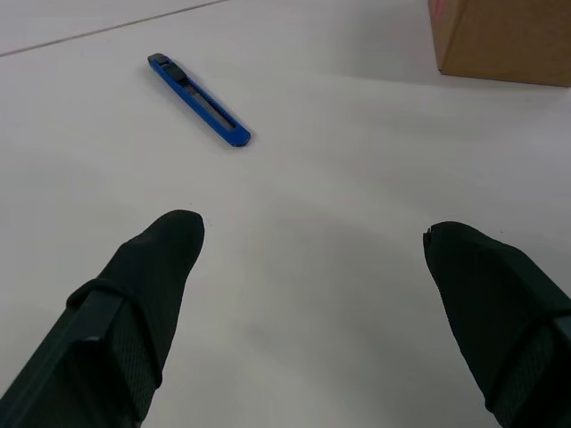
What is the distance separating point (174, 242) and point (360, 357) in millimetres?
79

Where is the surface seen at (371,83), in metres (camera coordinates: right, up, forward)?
(0.059, 0.090, 0.237)

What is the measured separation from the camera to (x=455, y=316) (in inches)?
3.38

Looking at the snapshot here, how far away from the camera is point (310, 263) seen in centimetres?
14.9

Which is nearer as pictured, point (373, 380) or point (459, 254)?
point (459, 254)

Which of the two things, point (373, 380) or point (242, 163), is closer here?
point (373, 380)

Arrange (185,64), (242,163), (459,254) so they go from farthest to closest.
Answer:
(185,64) → (242,163) → (459,254)

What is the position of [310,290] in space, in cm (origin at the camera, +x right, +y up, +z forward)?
(1.0, -3.0, 14.1)

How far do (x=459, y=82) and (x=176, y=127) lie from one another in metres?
0.190

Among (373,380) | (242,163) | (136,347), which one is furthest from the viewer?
(242,163)

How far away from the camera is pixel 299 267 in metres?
0.147

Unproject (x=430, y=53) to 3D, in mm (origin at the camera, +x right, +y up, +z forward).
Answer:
(109, 121, 261)

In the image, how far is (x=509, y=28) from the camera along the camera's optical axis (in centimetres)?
21.9

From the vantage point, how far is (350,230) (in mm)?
159

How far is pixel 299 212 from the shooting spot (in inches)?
6.62

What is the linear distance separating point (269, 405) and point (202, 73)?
0.222m

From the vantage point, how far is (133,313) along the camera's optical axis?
2.47 inches

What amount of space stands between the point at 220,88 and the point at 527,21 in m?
0.198

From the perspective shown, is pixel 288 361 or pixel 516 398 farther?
pixel 288 361

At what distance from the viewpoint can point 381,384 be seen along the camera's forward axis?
116 millimetres

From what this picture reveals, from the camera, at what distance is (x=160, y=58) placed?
0.254 m

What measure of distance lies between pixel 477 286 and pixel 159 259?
0.228ft

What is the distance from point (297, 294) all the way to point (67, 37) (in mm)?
310
